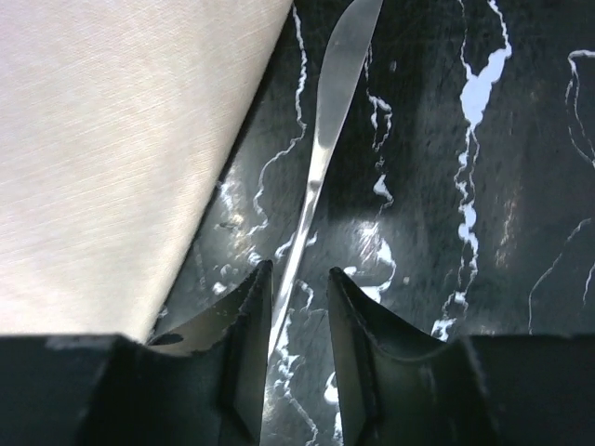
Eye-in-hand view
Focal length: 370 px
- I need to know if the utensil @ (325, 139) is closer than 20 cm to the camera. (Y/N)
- Y
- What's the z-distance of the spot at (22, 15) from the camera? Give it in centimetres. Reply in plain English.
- The camera is separated from the spot at (22, 15) by 14.5 cm.
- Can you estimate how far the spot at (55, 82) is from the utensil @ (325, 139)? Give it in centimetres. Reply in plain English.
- The spot at (55, 82) lies at a distance from the utensil @ (325, 139) of about 12.0 cm.
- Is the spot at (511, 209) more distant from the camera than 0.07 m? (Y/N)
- Y
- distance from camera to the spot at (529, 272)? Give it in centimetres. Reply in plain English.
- The estimated depth of the spot at (529, 272) from the camera is 17.0 cm.
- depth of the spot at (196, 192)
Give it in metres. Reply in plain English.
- Along the camera's viewing axis, the spot at (196, 192) is 0.166 m out.
